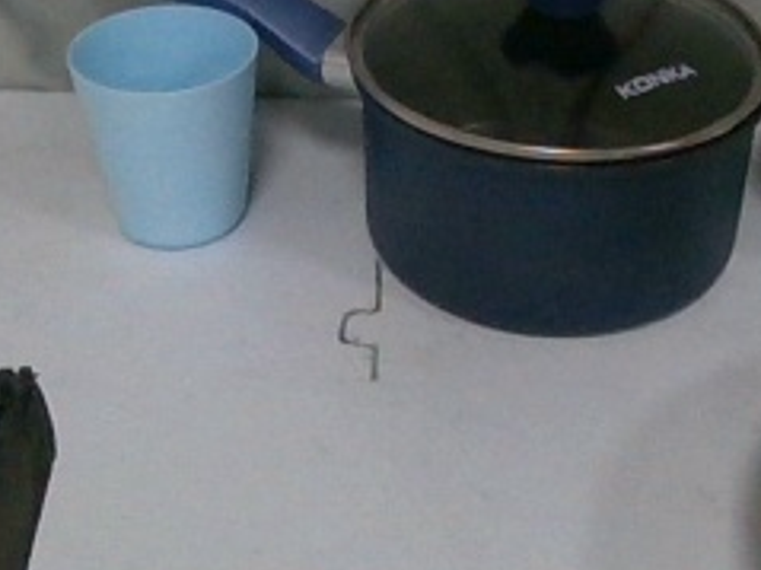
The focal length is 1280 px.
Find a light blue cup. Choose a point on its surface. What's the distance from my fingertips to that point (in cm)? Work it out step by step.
Where the fingertips would meet: pixel (537, 381), depth ≈ 10.2 cm
Light blue cup: pixel (167, 62), depth ≈ 55.7 cm
Forward = object depth - fingertip depth = 55.7 - 10.2 = 45.5 cm
Right of the fingertips ≈ -12.2 cm
Down from the fingertips ≈ -4.4 cm
Total distance = √(forward² + right² + down²) = √(45.5² + (-12.2)² + (-4.4)²) = 47.3 cm
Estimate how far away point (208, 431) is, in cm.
45.2
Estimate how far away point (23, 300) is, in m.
0.517
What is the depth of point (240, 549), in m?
0.406
